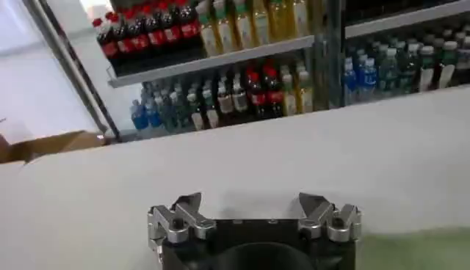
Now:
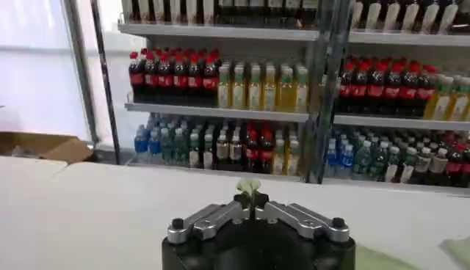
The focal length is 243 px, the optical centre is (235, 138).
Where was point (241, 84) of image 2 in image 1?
[226, 20]
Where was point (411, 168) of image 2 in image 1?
[451, 67]
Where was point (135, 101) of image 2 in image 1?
[118, 76]
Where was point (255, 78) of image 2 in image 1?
[240, 7]
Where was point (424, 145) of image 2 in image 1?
[465, 34]
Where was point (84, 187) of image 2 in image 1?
[42, 185]
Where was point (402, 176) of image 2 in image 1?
[441, 80]
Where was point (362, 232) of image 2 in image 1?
[421, 159]
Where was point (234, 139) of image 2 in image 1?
[235, 88]
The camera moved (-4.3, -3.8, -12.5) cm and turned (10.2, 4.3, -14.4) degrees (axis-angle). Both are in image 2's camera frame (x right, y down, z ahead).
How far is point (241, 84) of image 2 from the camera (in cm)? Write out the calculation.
Match in image 1: (226, 20)
Lens distortion: small
Without the rotation = (226, 20) rotated by (-10.2, -4.3, 14.4) degrees = (232, 68)
Shift in y = 68 − 84 = -16 px
Pixels from centre = 68 − 138 = -70 px
Depth = (focal length × move down − pixels from centre × move ahead) / shift = (243 × (-3.8) − (-70) × (-12.5)) / (-16) = (-923.4 − 875) / (-16) = -1798.4 / (-16) = 112.4 cm
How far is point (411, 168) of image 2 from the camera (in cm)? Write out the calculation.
Match in image 1: (451, 67)
Lens distortion: small
Without the rotation = (451, 67) rotated by (-10.2, -4.3, 14.4) degrees = (422, 163)
Shift in x = 422 − 411 = 11 px
Pixels from centre = 422 − 235 = 187 px
Depth = (focal length × move right − pixels from centre × move ahead) / shift = (243 × (-4.3) − 187 × (-12.5)) / 11 = (-1044.9 − (-2337.5)) / 11 = 1292.6 / 11 = 117.5 cm
